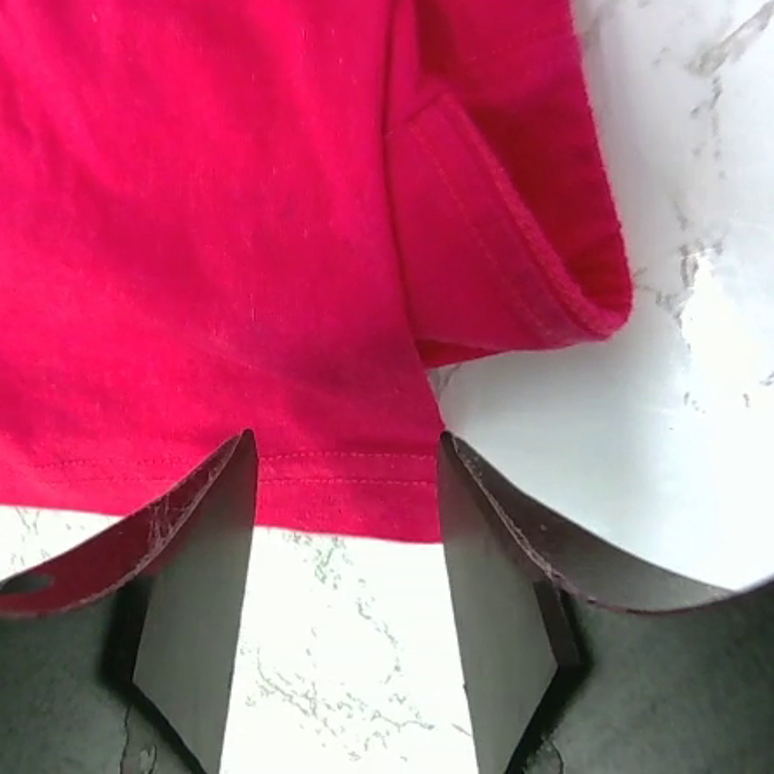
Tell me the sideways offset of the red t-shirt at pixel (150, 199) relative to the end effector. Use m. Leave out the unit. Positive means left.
0.044
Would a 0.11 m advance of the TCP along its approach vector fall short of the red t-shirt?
Nope
